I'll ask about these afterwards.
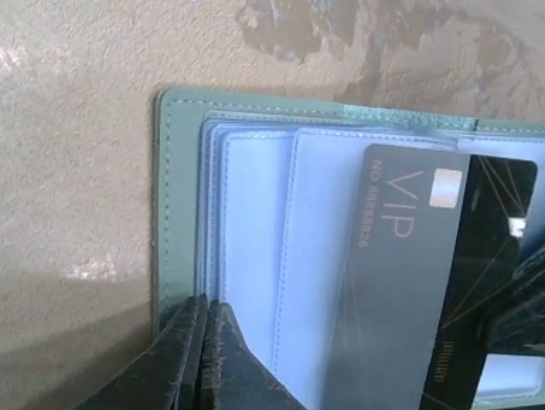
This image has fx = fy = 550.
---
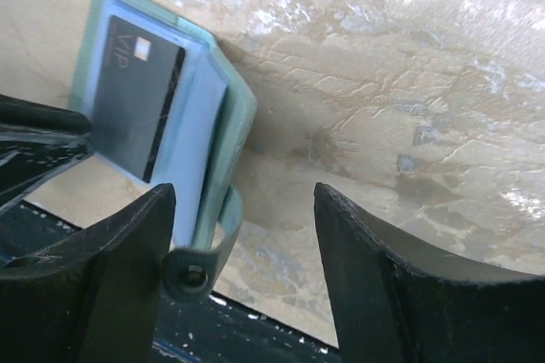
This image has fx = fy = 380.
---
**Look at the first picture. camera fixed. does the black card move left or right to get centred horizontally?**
left

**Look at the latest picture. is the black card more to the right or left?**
left

